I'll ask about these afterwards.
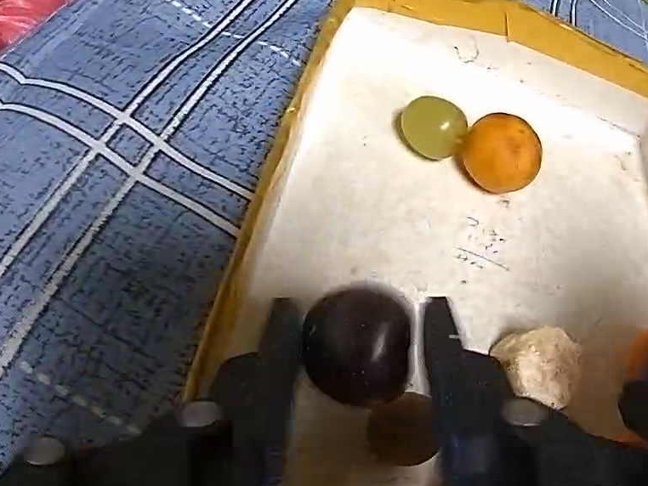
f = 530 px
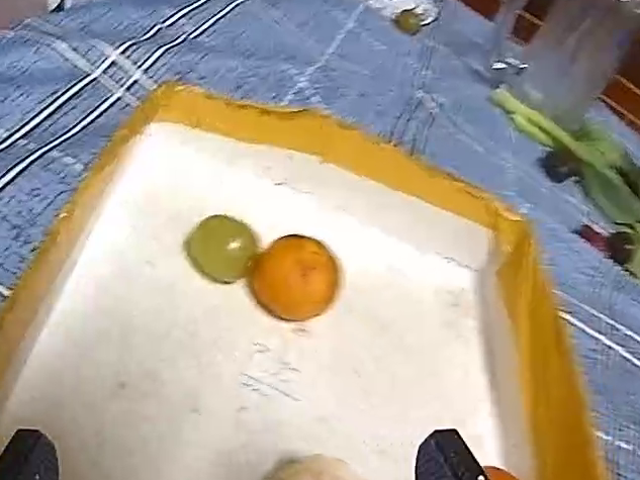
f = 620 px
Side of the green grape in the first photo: right.
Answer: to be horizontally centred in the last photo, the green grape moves right.
